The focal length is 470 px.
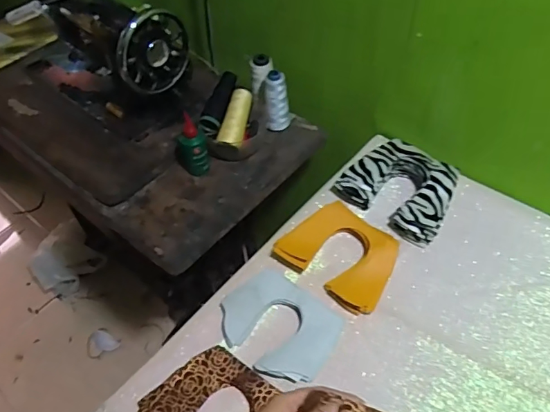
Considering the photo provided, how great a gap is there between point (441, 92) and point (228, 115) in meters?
0.351

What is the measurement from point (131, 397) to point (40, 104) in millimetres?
658

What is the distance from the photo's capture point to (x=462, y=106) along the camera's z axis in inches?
28.34

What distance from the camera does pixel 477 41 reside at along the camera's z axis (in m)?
0.637

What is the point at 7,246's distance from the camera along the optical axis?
1788mm

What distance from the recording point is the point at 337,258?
0.693 meters

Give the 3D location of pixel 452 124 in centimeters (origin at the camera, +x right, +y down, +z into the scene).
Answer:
(28.2, -12.9, 75.7)

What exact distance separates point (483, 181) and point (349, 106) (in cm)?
26.7

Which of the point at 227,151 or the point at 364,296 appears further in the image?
the point at 227,151

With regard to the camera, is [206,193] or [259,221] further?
[259,221]

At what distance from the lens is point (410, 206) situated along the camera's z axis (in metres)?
0.695

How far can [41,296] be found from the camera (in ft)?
5.175

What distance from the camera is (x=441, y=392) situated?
566 millimetres

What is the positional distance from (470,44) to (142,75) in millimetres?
507

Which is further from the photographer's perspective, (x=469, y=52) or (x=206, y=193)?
(x=206, y=193)

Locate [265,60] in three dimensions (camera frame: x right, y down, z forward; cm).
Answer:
(-1.7, -25.8, 84.1)

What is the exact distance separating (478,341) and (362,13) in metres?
0.502

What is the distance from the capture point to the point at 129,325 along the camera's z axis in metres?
1.467

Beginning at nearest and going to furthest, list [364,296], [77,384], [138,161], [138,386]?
1. [138,386]
2. [364,296]
3. [138,161]
4. [77,384]

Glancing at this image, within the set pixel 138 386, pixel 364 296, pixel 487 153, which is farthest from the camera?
pixel 487 153

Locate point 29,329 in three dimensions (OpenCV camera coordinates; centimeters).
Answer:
(-78.4, 39.4, 150.9)

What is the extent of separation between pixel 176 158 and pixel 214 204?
13.1 centimetres

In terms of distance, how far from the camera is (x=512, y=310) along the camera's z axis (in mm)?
636
